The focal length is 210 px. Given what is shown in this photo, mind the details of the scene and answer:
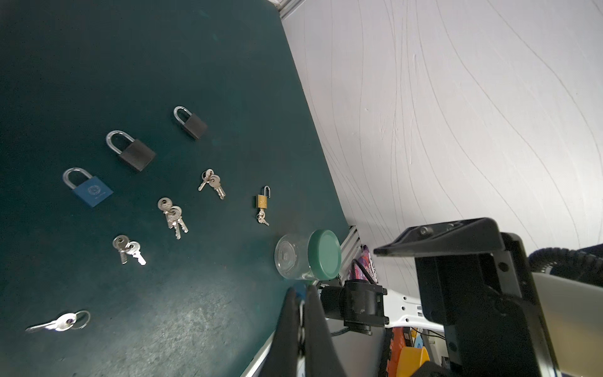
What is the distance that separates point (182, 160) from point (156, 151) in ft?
0.117

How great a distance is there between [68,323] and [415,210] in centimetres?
72.3

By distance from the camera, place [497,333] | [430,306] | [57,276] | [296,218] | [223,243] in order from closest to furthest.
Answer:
[497,333]
[430,306]
[57,276]
[223,243]
[296,218]

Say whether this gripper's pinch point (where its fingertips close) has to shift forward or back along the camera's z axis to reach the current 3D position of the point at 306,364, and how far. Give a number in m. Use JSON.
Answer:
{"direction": "back", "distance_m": 0.037}

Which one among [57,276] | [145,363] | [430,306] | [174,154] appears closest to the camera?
[430,306]

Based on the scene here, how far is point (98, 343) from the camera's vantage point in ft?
0.706

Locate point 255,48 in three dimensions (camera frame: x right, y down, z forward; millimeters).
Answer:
(-105, -309, 530)

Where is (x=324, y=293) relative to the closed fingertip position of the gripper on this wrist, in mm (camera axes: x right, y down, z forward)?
(63, 191, 391)

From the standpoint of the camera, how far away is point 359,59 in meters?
0.624

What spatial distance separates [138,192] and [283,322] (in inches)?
11.07

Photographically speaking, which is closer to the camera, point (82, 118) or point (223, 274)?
point (82, 118)

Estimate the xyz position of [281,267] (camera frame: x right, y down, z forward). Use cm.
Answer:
(-3.2, 15.9, 41.6)

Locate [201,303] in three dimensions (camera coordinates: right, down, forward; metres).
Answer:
(-0.136, 0.164, 0.300)

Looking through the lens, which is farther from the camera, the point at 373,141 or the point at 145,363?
the point at 373,141

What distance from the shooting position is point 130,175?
26.8 cm

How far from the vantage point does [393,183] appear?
2.145ft

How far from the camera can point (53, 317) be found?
197 mm

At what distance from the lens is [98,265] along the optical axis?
0.746 ft

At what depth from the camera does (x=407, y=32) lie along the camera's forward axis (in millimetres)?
549

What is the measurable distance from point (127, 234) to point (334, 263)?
316mm

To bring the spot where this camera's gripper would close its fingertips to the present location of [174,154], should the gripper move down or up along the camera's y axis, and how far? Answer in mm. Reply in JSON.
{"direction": "up", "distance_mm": 88}

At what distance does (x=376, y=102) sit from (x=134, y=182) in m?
0.610

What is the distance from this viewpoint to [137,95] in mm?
294

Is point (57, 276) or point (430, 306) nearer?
point (430, 306)

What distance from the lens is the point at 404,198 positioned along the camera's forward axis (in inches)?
25.48

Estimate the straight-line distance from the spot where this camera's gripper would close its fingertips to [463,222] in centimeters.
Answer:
13.5

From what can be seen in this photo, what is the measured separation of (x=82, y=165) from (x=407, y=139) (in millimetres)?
674
